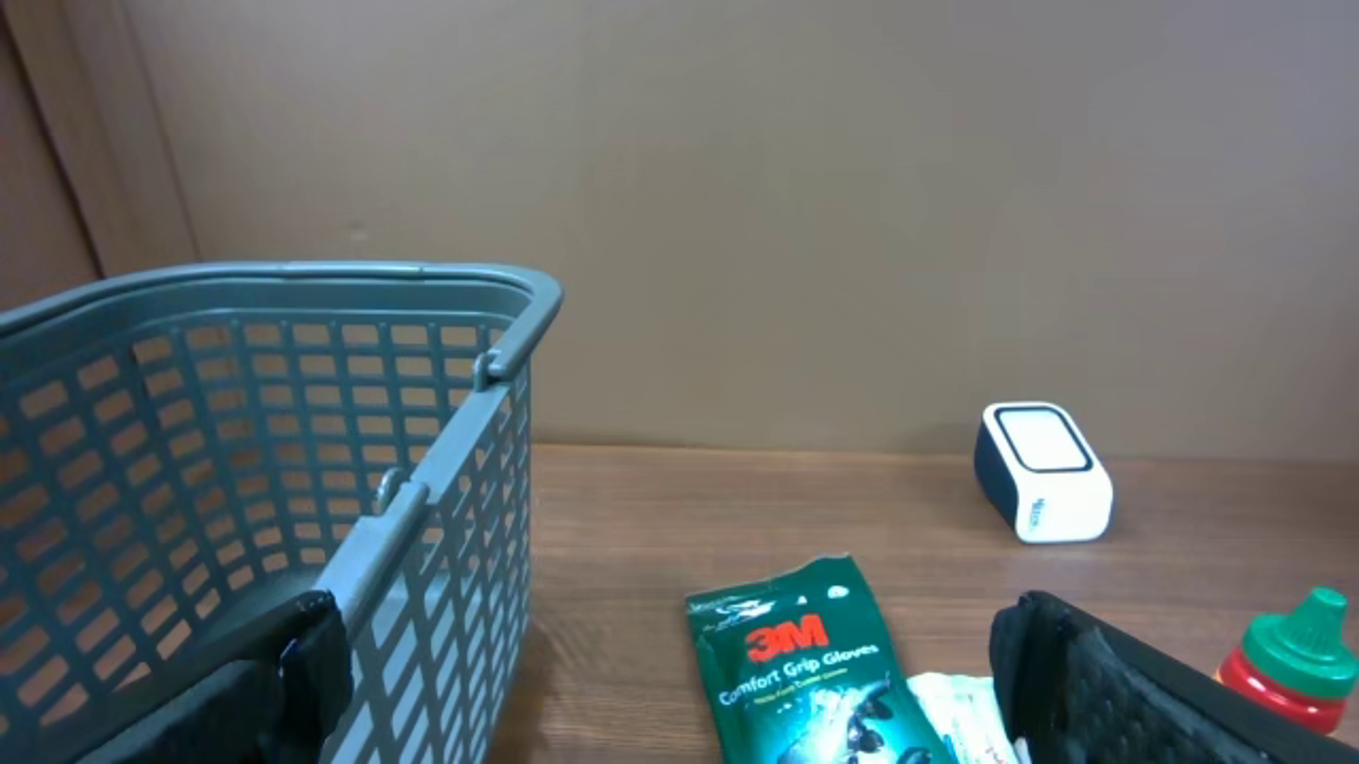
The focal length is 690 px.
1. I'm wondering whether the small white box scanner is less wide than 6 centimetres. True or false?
False.
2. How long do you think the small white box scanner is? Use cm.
14.3
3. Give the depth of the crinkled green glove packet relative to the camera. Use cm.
43.5
